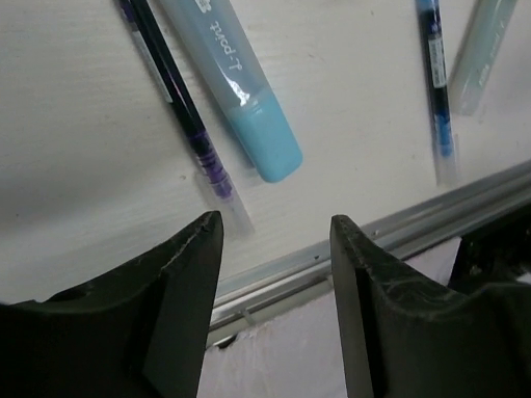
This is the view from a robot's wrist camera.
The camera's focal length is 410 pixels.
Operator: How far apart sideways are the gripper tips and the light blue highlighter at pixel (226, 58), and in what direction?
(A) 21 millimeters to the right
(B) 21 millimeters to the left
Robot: B
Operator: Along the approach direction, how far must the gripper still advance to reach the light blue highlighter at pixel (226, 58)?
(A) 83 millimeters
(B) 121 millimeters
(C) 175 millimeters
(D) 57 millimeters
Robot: D
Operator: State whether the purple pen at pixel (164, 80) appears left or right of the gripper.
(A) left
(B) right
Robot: A
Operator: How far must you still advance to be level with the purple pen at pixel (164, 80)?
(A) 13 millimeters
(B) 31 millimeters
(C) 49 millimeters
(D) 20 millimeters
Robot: C
